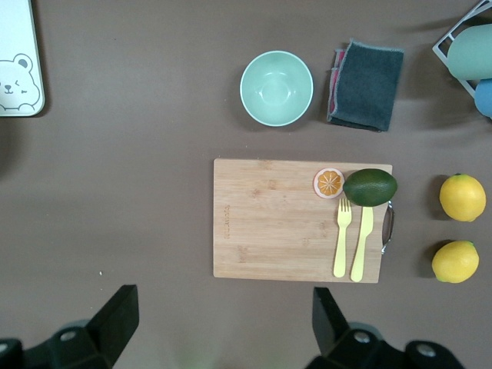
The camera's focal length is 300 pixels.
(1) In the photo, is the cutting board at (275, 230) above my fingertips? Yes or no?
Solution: yes
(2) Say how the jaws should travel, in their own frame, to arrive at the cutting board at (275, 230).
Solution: right by 6.8 cm / down by 7.2 cm / forward by 40.1 cm
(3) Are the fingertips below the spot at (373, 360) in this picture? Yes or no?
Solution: no
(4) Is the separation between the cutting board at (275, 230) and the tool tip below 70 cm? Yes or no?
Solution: yes
